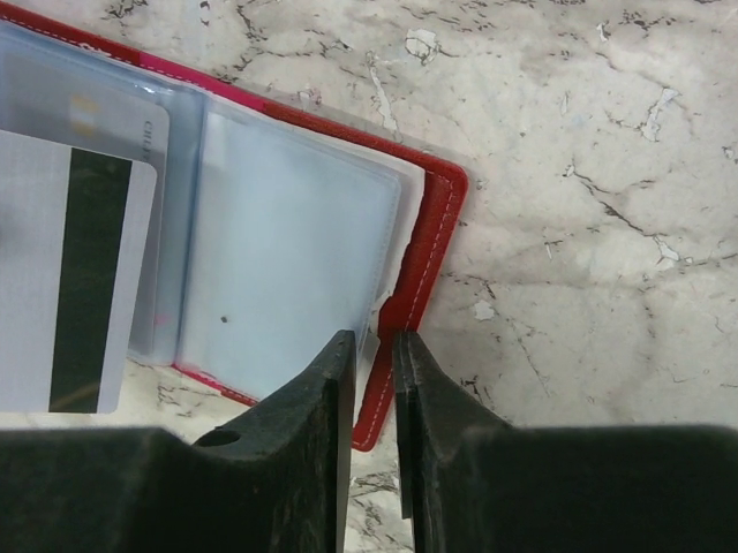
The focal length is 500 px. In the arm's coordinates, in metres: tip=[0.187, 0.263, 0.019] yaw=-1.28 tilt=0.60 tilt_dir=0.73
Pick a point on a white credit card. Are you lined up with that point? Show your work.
White credit card: at (10, 288)
Going straight down, the gripper lands at: (379, 337)
Gap right in the picture ~ -0.085 m
Gap up in the picture ~ 0.022 m
Picture right, in the arm's axes = (cos(yaw), sin(yaw)) = (cos(-1.28), sin(-1.28)) = (0.287, -0.958)
Picture up, in the arm's axes = (-sin(yaw), cos(yaw)) = (0.958, 0.287)
Move = gap right * picture right + gap up * picture up = -0.085 * (0.287, -0.958) + 0.022 * (0.958, 0.287) = (-0.003, 0.088) m
Goal = tip + move = (0.187, 0.263) + (-0.003, 0.088) = (0.184, 0.351) m
Distance to move = sqrt((-0.003)**2 + 0.088**2) = 0.088 m
Lined up (within 0.02 m)? 0.088 >= 0.02, so no
